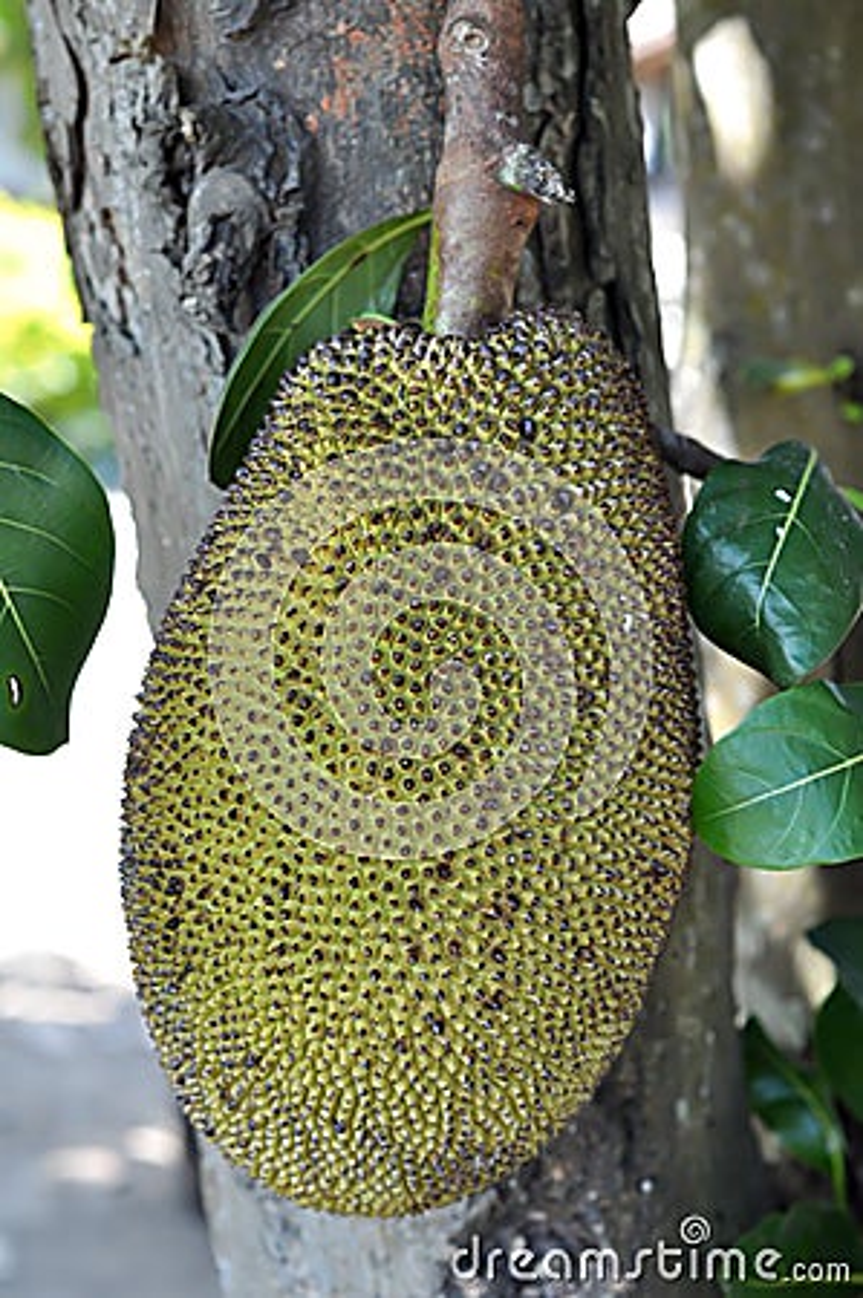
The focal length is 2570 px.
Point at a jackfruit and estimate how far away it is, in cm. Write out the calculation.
Pixel: (417, 762)
Edges: (339, 1204), (494, 330)
Apparent size = √((494 − 339)² + (1204 − 330)²) = 888 px
Actual size ≈ 34.4 cm
Distance = focal length × actual size / apparent size = 2570 × 34.4 / 888 = 99.6 cm
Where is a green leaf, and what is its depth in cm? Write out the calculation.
Pixel: (307, 327)
Edges: (212, 477), (419, 212)
Apparent size = √((419 − 212)² + (477 − 212)²) = 336 px
Actual size ≈ 14.5 cm
Distance = focal length × actual size / apparent size = 2570 × 14.5 / 336 = 110.9 cm
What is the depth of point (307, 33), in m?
1.112
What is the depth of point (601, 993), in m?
1.003
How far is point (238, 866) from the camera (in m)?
0.986
